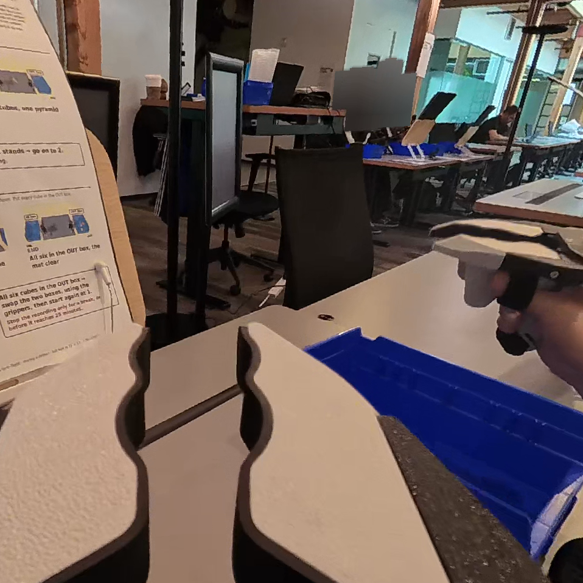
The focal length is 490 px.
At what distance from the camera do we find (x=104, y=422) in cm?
8.4

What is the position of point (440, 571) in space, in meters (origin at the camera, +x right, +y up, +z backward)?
(0.020, -0.039, -0.067)

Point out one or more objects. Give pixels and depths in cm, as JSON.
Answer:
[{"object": "grey mat", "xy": [183, 502], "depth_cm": 46.0}]

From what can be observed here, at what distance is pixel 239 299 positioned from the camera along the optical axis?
9.982 feet

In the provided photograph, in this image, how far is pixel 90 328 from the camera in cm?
44.7

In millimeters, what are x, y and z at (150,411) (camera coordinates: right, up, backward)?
(-186, -160, -604)

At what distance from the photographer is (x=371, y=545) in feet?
0.226

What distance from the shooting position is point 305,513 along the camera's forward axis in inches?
2.83

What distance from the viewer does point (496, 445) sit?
1.972ft

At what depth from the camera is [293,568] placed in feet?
0.207

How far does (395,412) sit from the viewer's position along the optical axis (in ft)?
2.206
